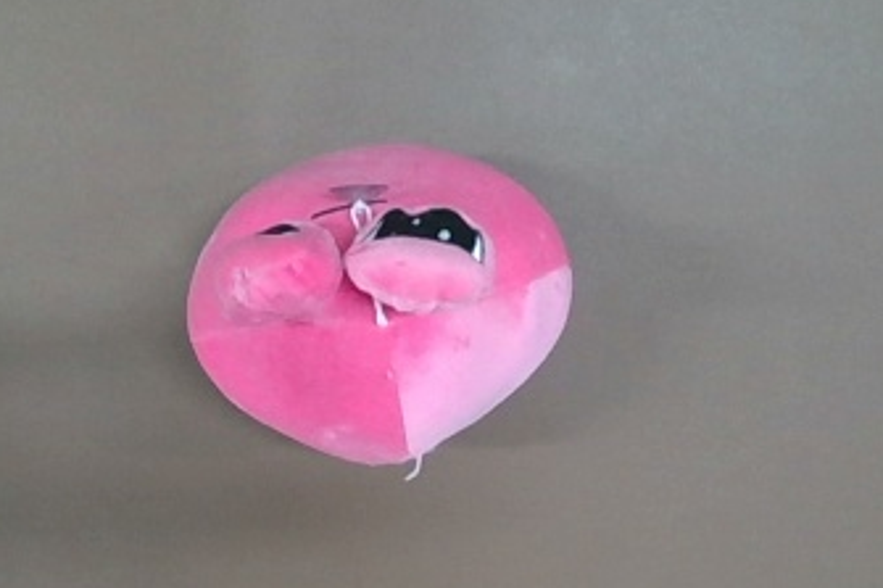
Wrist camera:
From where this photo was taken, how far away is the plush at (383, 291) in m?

Maybe 0.394 m.

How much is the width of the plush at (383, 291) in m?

About 0.167 m, judging by the image.

